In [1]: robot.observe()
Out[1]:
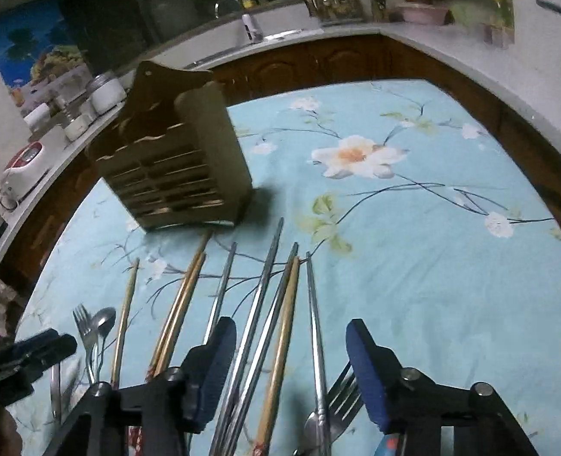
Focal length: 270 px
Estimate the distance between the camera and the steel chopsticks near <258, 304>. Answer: 19.5 centimetres
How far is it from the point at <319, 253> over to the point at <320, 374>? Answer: 9.7 centimetres
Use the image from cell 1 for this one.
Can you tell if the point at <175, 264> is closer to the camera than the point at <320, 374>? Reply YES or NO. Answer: NO
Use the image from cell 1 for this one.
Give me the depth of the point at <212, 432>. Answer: 13.4 centimetres
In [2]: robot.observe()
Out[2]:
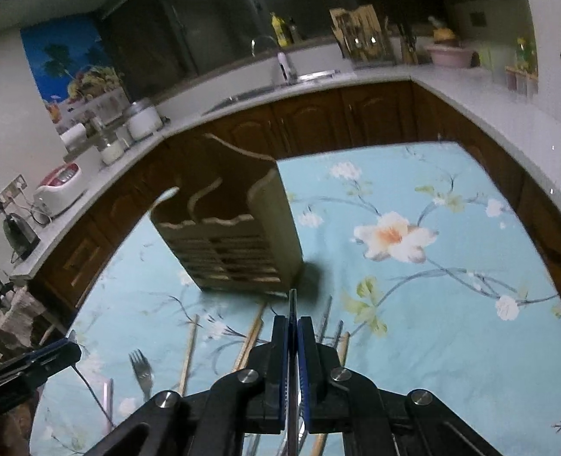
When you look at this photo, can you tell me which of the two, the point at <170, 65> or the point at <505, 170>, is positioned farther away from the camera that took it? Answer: The point at <170, 65>
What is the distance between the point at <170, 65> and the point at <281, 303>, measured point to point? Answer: 230.1 centimetres
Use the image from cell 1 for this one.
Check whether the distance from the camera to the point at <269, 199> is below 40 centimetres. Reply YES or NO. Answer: YES
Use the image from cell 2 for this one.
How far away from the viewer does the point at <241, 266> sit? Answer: 29.3 centimetres
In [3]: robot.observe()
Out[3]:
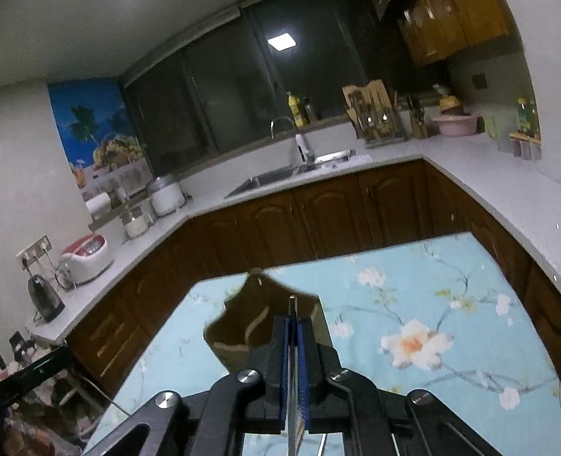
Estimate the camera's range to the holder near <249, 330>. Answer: 29.6 centimetres
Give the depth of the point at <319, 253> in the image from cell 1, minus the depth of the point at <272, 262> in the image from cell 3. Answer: -142.7 centimetres
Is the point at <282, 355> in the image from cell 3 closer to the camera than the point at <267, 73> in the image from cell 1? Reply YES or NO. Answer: YES
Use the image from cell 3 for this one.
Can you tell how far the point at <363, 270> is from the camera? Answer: 54.7 centimetres
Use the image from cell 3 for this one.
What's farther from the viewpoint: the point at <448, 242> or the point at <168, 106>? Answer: The point at <168, 106>
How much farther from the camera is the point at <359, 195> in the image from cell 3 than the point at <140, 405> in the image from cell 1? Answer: 127.8 centimetres
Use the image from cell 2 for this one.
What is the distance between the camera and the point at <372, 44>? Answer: 122.0 centimetres
